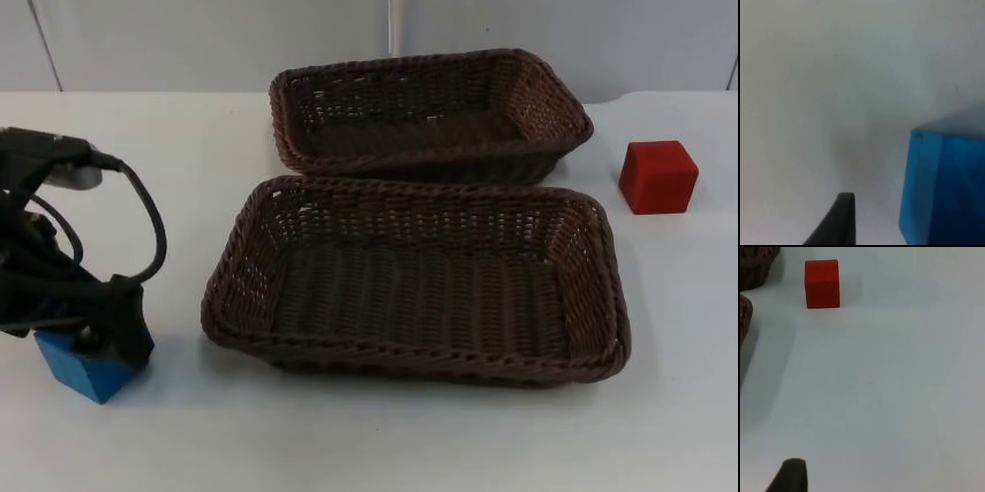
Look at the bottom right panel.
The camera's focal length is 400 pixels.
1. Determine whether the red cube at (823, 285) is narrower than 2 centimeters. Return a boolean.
False
